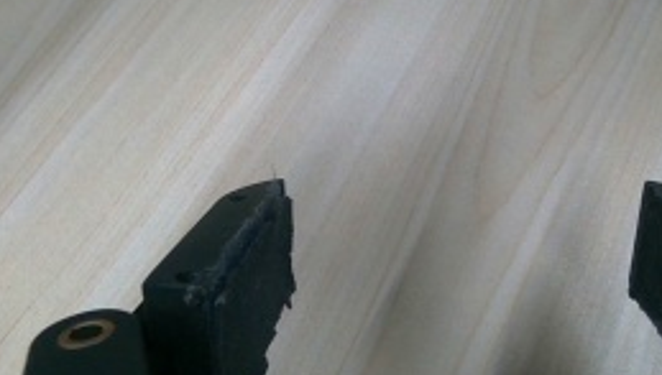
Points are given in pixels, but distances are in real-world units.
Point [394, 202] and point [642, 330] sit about 7 centimetres from each other.
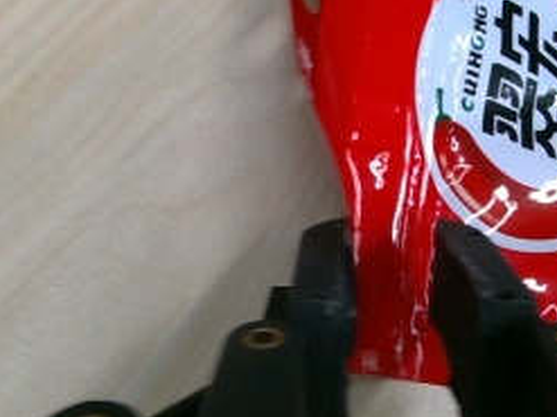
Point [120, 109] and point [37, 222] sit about 3 centimetres from each other.
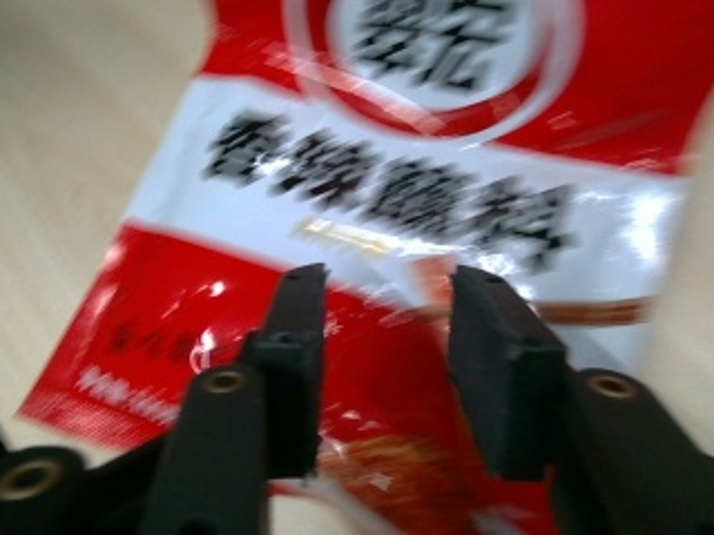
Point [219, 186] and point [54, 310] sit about 7 centimetres from each other.
